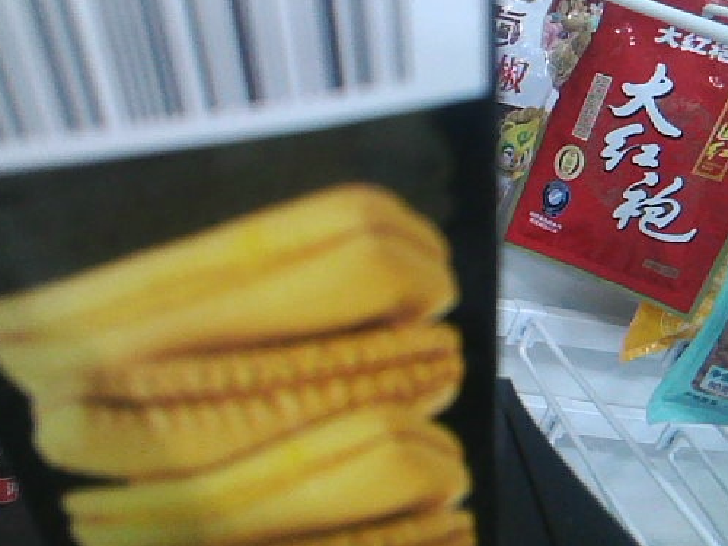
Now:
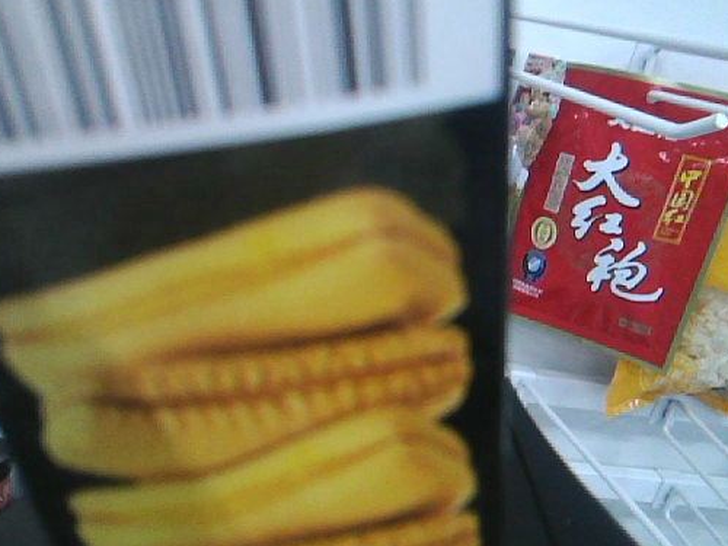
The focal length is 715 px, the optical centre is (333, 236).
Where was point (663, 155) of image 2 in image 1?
[714, 79]
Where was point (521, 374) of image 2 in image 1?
[531, 312]
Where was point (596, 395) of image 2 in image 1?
[611, 336]
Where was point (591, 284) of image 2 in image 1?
[618, 221]
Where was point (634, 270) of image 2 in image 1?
[667, 207]
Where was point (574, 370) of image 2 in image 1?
[590, 309]
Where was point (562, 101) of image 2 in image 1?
[604, 12]
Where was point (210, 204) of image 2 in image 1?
moved
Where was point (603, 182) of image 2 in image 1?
[642, 108]
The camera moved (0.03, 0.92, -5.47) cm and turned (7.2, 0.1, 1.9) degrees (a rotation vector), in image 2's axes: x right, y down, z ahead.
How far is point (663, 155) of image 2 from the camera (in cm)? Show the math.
Match in image 1: (714, 79)
Lens distortion: small
Corrected for the turn = (714, 79) rotated by (-7.2, -0.1, -1.9) degrees = (701, 159)
Disparity in x = 701 - 663 = 38 px
Pixels from centre = 701 - 333 = 368 px
Depth = (focal length * move right - pixels from centre * move ahead) / disparity = (715 * 0.03 - 368 * (-5.47)) / 38 = (21.45 - (-2012.96)) / 38 = 2034.41 / 38 = 53.5 cm
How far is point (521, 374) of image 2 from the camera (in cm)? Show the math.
Match in image 1: (531, 312)
Lens distortion: small
Corrected for the turn = (531, 312) rotated by (-7.2, -0.1, -1.9) degrees = (538, 398)
Disparity in y = 398 - 374 = 24 px
Pixels from centre = 398 - 236 = 162 px
Depth = (focal length * move down - pixels from centre * move ahead) / disparity = (715 * 0.92 - 162 * (-5.47)) / 24 = (657.8 - (-886.14)) / 24 = 1543.94 / 24 = 64.3 cm
